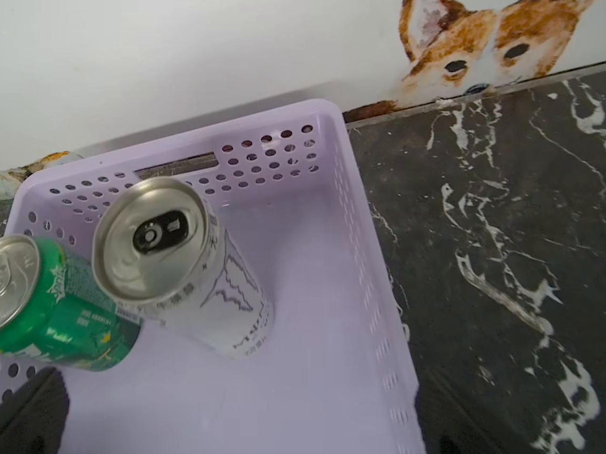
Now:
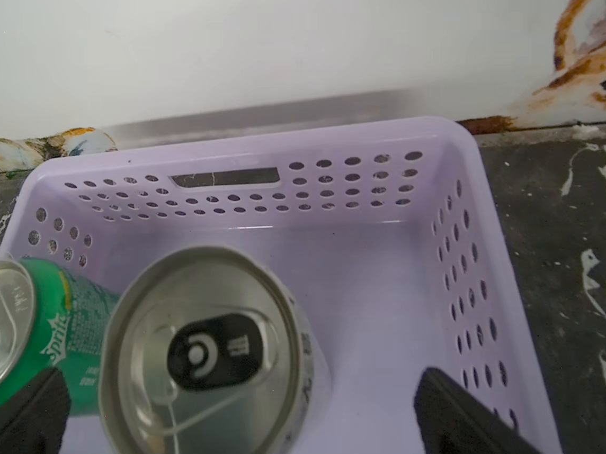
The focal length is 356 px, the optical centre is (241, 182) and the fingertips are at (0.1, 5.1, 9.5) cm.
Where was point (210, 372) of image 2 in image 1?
[158, 242]
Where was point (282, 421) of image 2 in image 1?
[200, 258]
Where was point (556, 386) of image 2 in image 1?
[429, 279]
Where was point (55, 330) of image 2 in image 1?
[56, 277]
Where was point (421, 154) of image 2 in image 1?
[312, 127]
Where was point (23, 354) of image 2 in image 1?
[33, 293]
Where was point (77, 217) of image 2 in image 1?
[61, 220]
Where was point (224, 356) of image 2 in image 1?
[166, 233]
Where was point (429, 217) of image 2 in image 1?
[333, 179]
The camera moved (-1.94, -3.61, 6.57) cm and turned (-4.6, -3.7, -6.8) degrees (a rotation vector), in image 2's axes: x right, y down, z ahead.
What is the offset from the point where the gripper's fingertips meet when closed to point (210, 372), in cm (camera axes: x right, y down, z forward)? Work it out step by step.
Same point in image 1: (158, 242)
Lens distortion: small
With the camera's turn undone = (158, 242) rotated by (4.6, 3.7, 6.8) degrees = (178, 204)
Shift in y = 204 - 372 = -168 px
Pixels from centre = 204 - 182 = 22 px
Depth = (focal length * move down - pixels from centre * move ahead) / shift = (356 * (-3.61) - 22 * 6.57) / (-168) = (-1285.16 - 144.54) / (-168) = -1429.7 / (-168) = 8.5 cm
Right of the camera ≈ -0.8 cm
Down from the camera ≈ 4.3 cm
Offset = (right, down, depth) - fingertips = (-0.8, 4.3, 8.5) - (0.1, 5.1, 9.5) = (-0.9, -0.8, -1.0) cm
Between the fingers? maybe
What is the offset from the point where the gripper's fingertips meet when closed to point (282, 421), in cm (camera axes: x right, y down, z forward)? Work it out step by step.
Same point in image 1: (200, 258)
Lens distortion: small
With the camera's turn undone = (200, 258) rotated by (4.6, 3.7, 6.8) degrees = (217, 224)
Shift in y = 224 - 421 = -197 px
Pixels from centre = 224 - 182 = 42 px
Depth = (focal length * move down - pixels from centre * move ahead) / shift = (356 * (-3.61) - 42 * 6.57) / (-197) = (-1285.16 - 275.94) / (-197) = -1561.1 / (-197) = 7.9 cm
Right of the camera ≈ 0.9 cm
Down from the camera ≈ 5.0 cm
Offset = (right, down, depth) - fingertips = (0.9, 5.0, 7.9) - (0.1, 5.1, 9.5) = (0.8, -0.1, -1.6) cm
Between the fingers? yes
